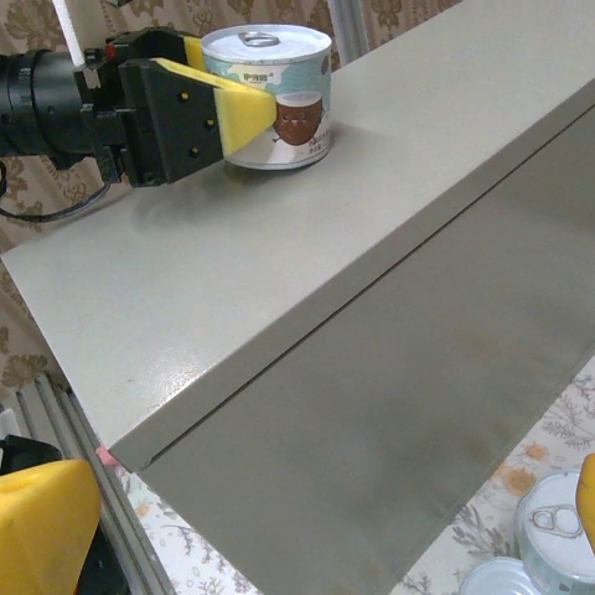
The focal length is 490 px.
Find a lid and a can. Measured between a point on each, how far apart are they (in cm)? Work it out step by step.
Lid: at (249, 44), depth: about 27.6 cm
Can: at (283, 61), depth: about 25.5 cm
Offset across the image: about 2.9 cm
Depth offset = 27.6 - 25.5 = 2.1 cm
Total distance = sqrt(offset across the image^2 + depth offset^2) = sqrt(2.9^2 + 2.1^2) = 3.6 cm
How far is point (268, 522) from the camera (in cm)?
25.9
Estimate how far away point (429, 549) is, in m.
0.449
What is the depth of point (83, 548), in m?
0.089
